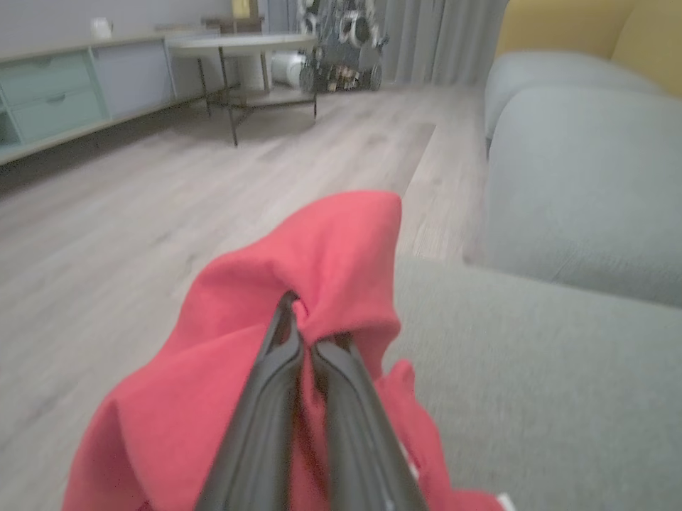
Please determine whether the round table seen at (x=241, y=50) is closer to the camera than the spot at (x=482, y=279).
A: Yes B: No
Answer:
B
distance from camera to the spot at (x=160, y=121)?
A: 156.4 centimeters B: 223.0 centimeters
Answer:
B
Give me the range from the camera to the spot at (x=517, y=322).
A: 27.9 centimeters B: 144.1 centimeters C: 48.2 centimeters D: 83.3 centimeters
Answer:
A
Find the real distance, not the image one, between the spot at (x=521, y=162) and the round table seen at (x=241, y=50).
A: 89.8 centimeters B: 139.8 centimeters C: 217.7 centimeters
Answer:
B
does the spot at (x=101, y=77) sit further than 300 centimeters away from the lens
A: Yes B: No
Answer:
B
Report the depth value at the spot at (x=333, y=84).
A: 586.4 centimeters B: 291.6 centimeters C: 1179.3 centimeters D: 145.0 centimeters
Answer:
B
